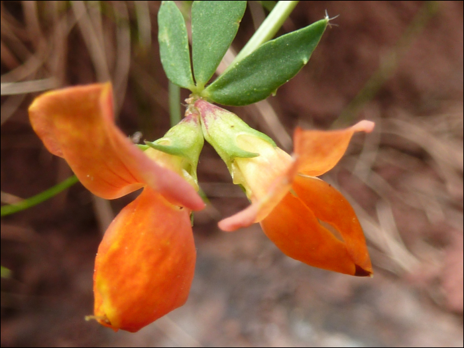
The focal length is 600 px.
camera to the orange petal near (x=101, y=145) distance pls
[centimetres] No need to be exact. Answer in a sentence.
The orange petal near (x=101, y=145) lies at roughly 3 cm from the camera.

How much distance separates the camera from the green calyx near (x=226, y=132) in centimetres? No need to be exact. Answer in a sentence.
The range from the camera to the green calyx near (x=226, y=132) is 4 cm.

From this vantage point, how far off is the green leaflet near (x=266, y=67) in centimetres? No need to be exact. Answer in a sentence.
Relative to the camera, the green leaflet near (x=266, y=67) sits at a depth of 4 cm.

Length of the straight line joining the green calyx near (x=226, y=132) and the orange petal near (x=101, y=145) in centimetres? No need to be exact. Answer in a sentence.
The actual distance between the green calyx near (x=226, y=132) and the orange petal near (x=101, y=145) is close to 1 cm.

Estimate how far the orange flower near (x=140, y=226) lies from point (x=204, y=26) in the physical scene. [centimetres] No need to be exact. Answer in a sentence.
Taking depth into account, point (x=204, y=26) and the orange flower near (x=140, y=226) are 2 cm apart.

